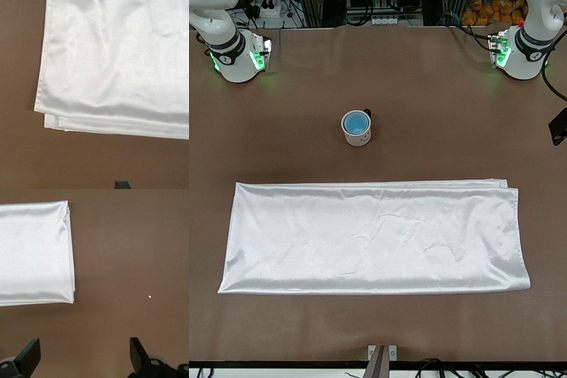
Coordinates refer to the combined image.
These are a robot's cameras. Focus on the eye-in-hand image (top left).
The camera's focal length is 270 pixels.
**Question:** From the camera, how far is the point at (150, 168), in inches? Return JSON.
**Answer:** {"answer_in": 24.7}

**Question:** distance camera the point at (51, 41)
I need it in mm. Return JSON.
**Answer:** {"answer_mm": 558}

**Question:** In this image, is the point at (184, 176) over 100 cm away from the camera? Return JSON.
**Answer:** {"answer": false}

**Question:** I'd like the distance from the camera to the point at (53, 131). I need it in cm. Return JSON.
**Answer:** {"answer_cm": 58.8}

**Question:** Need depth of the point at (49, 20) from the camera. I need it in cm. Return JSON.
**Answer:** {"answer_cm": 55.1}

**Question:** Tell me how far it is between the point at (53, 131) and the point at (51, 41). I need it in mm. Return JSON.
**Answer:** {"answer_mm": 196}

